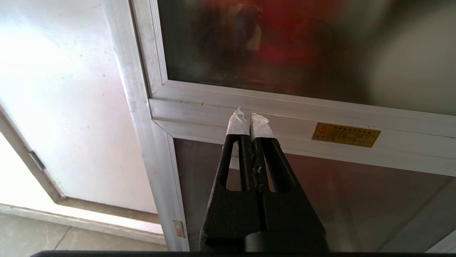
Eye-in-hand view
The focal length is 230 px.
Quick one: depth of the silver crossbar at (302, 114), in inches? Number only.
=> 13.5
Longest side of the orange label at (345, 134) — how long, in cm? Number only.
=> 9.2
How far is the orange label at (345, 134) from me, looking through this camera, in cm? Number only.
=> 34.8
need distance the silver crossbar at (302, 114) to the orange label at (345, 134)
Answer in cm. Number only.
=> 7.3
